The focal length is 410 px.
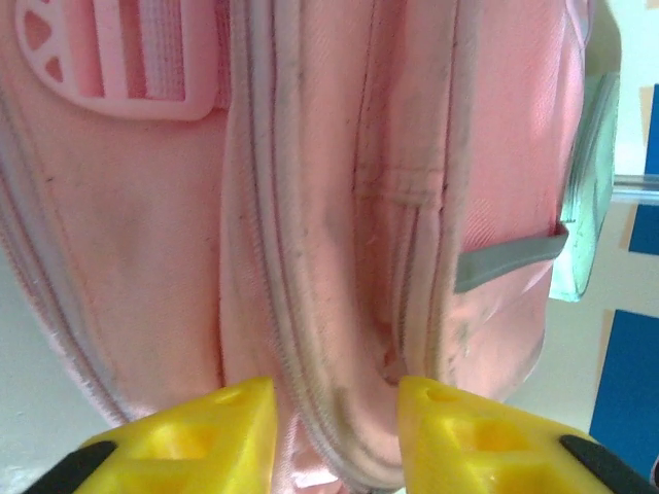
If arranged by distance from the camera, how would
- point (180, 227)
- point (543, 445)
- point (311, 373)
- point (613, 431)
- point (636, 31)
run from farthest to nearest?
1. point (613, 431)
2. point (636, 31)
3. point (180, 227)
4. point (311, 373)
5. point (543, 445)

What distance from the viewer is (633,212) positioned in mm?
760

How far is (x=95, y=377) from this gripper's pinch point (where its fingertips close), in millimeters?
62

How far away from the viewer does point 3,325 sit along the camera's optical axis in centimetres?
12.8

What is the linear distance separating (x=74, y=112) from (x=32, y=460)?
0.405ft

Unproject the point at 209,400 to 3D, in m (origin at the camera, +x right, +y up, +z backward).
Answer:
(-0.023, -0.030, -0.078)

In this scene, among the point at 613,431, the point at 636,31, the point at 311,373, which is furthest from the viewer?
the point at 613,431

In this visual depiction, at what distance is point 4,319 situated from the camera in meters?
0.128

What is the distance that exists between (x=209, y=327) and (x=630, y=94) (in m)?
0.705

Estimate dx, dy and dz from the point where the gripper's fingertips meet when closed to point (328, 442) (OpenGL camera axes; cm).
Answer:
(-0.2, -1.0, 0.3)

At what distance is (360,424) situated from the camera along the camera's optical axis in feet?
0.305

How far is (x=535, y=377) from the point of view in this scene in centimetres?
74.7

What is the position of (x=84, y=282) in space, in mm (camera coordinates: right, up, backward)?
(-61, -9, -100)

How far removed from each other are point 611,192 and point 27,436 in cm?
78.0

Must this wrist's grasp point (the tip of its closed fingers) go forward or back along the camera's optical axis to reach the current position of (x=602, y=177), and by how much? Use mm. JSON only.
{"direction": "forward", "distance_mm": 479}

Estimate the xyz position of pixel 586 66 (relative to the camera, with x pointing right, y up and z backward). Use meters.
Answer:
(0.345, 0.240, -0.540)

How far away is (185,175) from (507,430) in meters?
0.094

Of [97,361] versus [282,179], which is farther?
[97,361]

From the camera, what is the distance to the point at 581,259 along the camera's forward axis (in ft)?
1.716

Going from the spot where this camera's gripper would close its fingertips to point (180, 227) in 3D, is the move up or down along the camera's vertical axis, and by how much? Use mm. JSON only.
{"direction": "up", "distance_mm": 39}

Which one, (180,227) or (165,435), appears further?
(180,227)

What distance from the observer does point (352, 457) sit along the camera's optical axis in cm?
9.4

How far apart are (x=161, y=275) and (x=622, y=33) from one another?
622 millimetres

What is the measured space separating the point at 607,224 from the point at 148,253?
2.914ft

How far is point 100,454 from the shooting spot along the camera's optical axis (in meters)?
0.060

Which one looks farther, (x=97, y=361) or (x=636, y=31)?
(x=636, y=31)

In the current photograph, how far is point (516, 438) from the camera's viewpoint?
64 millimetres
